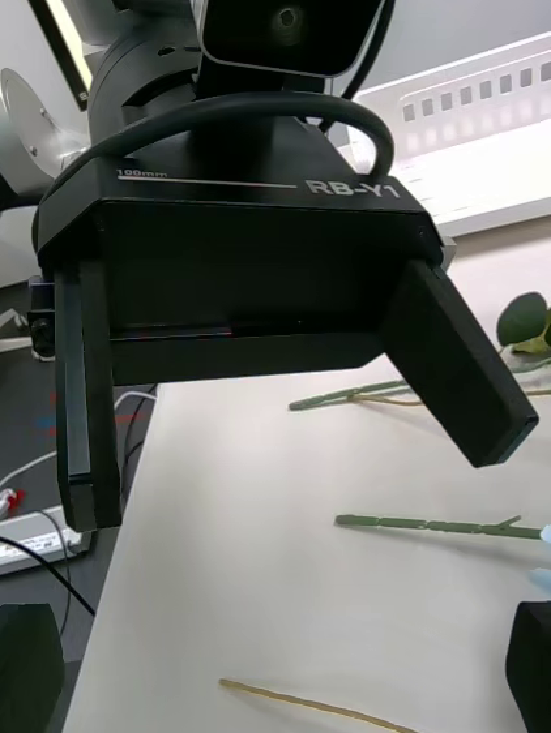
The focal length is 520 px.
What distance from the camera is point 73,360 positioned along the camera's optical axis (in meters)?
0.116

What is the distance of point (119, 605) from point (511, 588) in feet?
0.841

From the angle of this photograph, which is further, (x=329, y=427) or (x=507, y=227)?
(x=507, y=227)

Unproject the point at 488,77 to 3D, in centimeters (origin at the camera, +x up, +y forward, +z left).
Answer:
(37.4, 65.6, -27.6)

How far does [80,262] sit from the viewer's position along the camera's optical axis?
0.431 ft

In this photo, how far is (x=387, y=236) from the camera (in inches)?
6.25

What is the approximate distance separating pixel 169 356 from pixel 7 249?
2.903m

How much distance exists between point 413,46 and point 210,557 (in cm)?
209.2

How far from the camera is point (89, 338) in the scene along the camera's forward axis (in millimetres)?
118

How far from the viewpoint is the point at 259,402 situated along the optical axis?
1.532ft

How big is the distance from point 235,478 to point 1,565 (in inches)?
49.41

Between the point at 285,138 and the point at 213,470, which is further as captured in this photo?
the point at 213,470

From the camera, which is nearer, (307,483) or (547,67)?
(307,483)

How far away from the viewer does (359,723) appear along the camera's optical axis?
26.6cm

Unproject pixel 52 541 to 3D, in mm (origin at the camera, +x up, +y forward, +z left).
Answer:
(-459, 1332, 582)

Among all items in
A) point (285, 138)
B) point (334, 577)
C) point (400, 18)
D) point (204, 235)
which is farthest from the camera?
point (400, 18)

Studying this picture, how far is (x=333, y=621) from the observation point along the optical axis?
12.11 inches

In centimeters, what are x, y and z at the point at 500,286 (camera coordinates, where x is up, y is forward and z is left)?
(7.6, 48.4, -21.3)

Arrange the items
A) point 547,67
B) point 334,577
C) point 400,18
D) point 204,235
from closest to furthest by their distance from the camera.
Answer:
point 204,235 < point 334,577 < point 547,67 < point 400,18

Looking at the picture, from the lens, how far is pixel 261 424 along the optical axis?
1.466ft

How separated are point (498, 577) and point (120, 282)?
27.6 cm

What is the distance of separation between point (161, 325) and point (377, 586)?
239mm

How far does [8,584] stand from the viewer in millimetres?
1353
